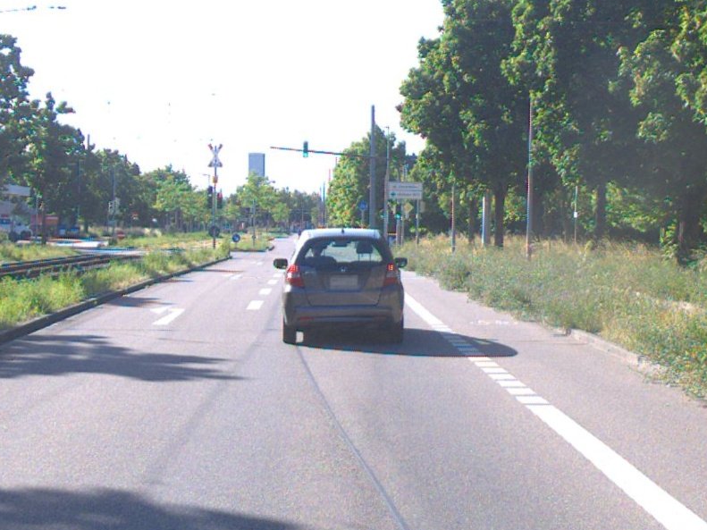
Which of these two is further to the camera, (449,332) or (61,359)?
(449,332)

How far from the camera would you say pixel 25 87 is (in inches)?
2518

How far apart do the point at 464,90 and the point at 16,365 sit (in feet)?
142

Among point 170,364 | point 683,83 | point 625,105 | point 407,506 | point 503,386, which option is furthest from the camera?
point 625,105

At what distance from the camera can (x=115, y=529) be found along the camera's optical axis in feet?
24.5

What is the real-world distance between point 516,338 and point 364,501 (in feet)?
40.3

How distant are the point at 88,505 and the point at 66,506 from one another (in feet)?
0.42

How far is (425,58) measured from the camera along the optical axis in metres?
61.5

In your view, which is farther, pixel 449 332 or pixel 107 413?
pixel 449 332

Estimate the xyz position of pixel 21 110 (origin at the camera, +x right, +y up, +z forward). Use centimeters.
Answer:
(-1469, 651, 6436)

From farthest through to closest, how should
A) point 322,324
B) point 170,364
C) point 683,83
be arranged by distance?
point 683,83 → point 322,324 → point 170,364

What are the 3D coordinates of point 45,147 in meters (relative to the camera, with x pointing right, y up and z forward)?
(-15.97, 5.83, 75.42)

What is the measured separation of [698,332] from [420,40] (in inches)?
2240

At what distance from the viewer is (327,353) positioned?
17952 mm

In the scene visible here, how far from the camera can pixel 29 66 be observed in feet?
211

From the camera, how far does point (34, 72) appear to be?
6414cm

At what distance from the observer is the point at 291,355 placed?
58.9 feet

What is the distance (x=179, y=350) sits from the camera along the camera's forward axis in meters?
18.4

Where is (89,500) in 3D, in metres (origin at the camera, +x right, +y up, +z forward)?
(-1.49, -1.27, 8.28)

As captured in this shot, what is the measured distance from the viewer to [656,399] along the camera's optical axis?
1325cm

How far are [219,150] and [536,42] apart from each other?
41165 mm

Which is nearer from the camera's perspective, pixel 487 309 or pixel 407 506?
pixel 407 506

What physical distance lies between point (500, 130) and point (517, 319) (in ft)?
108
